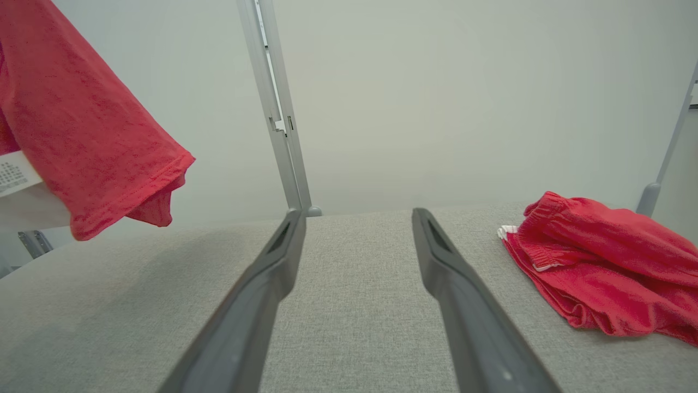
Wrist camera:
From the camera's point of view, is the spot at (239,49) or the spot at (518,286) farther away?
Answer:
The spot at (239,49).
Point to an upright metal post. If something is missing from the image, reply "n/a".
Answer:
(271,105)
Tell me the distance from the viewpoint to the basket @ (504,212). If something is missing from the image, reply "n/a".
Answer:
n/a
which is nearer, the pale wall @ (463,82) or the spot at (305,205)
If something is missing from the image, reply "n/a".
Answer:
The pale wall @ (463,82).
